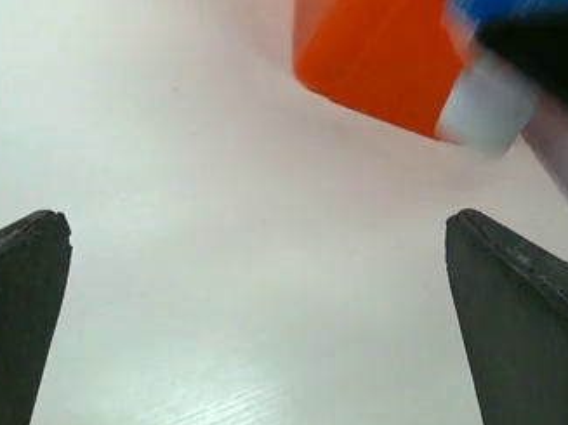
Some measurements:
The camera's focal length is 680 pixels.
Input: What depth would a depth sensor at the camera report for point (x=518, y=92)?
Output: 8.7 inches.
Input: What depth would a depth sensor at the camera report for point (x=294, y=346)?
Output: 22.2 inches.
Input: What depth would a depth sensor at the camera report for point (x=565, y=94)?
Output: 8.5 inches.
